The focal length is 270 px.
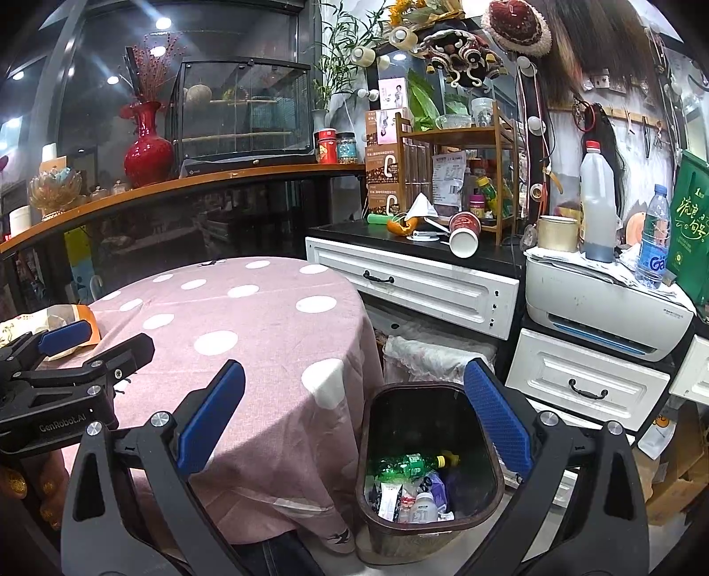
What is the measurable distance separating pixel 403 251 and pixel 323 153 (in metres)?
0.646

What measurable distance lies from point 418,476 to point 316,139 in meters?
1.287

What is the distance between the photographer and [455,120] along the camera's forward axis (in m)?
0.733

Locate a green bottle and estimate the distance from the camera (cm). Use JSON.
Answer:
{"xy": [404, 465], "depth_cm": 51.4}

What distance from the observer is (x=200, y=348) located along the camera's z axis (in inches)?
13.60

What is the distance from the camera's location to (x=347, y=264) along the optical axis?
90.0cm

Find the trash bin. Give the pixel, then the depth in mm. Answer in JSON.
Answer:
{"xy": [493, 465], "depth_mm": 299}

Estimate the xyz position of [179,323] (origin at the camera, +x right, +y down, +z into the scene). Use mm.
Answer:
(-321, 66, 417)

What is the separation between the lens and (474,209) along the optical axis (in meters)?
0.803

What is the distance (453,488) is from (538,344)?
0.374 meters

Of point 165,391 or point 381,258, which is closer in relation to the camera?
point 165,391

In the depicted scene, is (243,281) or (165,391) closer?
(165,391)

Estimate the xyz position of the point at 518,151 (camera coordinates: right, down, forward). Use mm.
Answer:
(518, -432, 678)

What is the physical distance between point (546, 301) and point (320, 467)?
19.68 inches

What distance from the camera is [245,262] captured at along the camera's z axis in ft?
2.496

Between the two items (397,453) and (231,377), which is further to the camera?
(397,453)

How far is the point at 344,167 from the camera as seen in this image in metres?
1.096

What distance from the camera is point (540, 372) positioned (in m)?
0.510

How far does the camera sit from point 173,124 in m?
0.850
